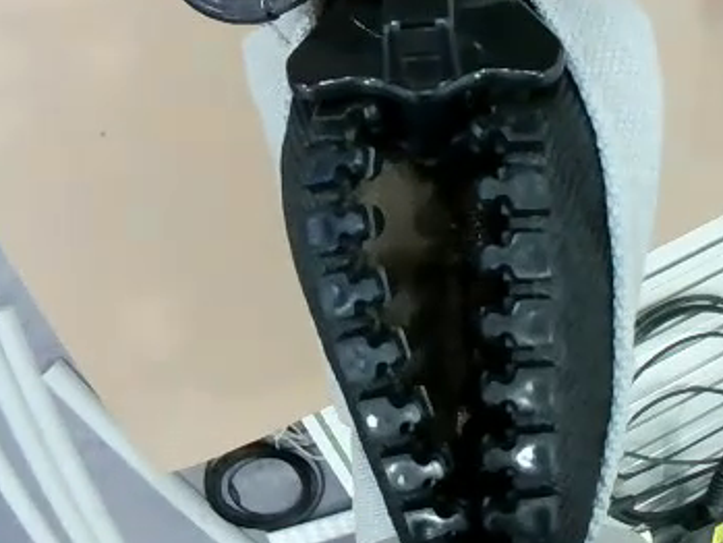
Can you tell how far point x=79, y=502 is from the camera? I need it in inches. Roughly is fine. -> Around 60 inches.
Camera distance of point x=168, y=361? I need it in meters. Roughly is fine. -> Around 0.45 meters.
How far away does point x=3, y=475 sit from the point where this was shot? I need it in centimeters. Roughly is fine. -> Around 149 centimeters.
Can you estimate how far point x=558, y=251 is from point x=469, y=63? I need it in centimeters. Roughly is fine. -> Around 3 centimeters.
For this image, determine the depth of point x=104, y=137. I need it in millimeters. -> Around 395 millimeters.
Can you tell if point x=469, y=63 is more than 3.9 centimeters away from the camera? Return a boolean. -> True
